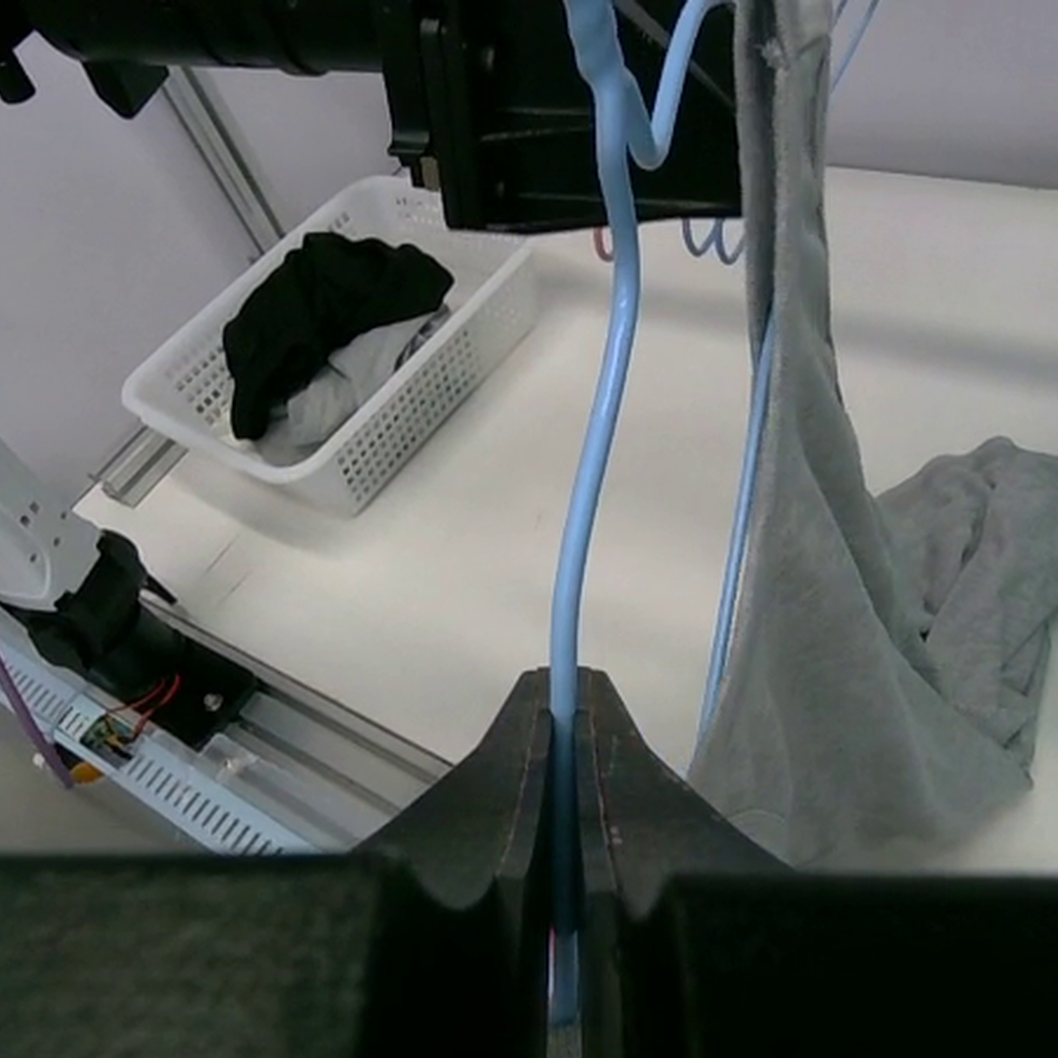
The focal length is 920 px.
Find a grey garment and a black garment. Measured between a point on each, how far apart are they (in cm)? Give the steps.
Grey garment: at (364, 364), depth ≈ 75.2 cm
Black garment: at (338, 287), depth ≈ 74.8 cm
Offset in the image plane ≈ 6.6 cm
Depth offset = 75.2 − 74.8 = 0.4 cm
Straight-line distance = √(offset in the image plane² + depth offset²) = √(6.6² + 0.4²) = 6.6 cm
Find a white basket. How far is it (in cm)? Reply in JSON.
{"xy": [177, 392], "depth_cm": 83.5}
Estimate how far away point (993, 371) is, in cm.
71.5
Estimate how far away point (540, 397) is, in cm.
82.3
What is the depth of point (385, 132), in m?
1.132
